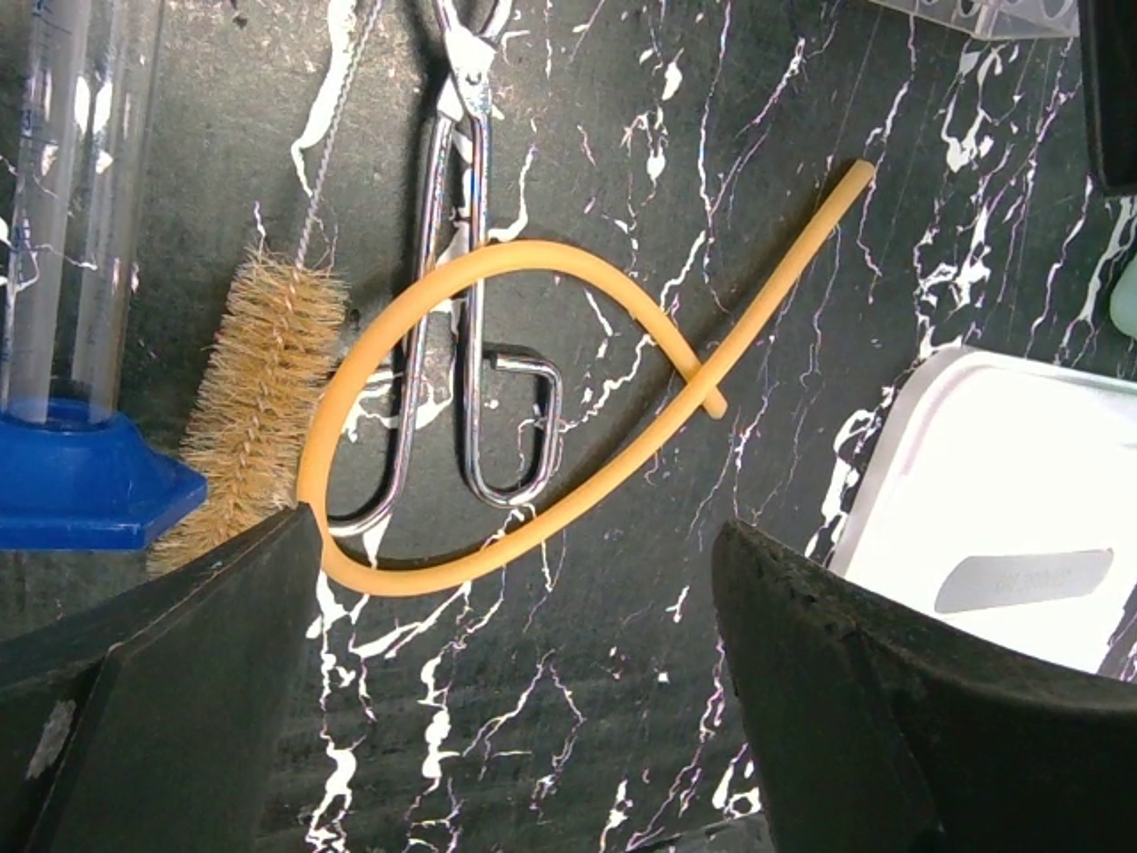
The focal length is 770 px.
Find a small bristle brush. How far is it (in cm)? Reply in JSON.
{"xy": [286, 301], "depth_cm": 16.8}
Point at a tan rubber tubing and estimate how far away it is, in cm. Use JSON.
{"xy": [526, 256], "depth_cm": 19.5}
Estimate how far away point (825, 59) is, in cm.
23.0
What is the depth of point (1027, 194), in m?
0.299
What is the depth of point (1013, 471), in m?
0.348
